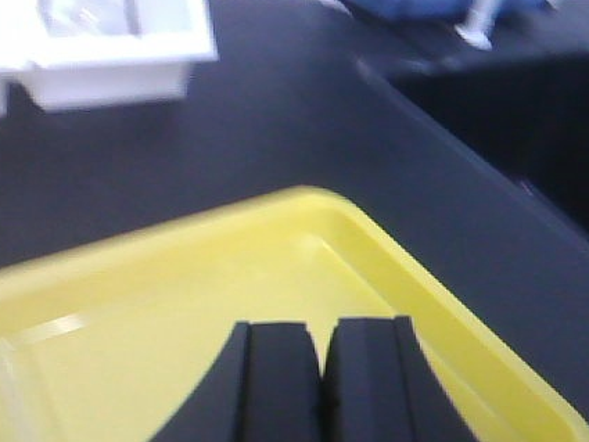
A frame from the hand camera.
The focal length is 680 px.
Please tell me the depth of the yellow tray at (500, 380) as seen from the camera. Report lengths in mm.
approx. 435 millimetres
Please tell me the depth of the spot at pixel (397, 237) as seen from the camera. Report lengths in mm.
approx. 561 millimetres
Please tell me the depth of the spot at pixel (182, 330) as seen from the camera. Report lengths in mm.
approx. 426 millimetres
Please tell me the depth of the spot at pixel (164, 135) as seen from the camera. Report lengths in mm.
approx. 584 millimetres
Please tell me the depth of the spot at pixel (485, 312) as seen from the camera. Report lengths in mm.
approx. 517 millimetres
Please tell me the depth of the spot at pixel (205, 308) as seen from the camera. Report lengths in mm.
approx. 444 millimetres
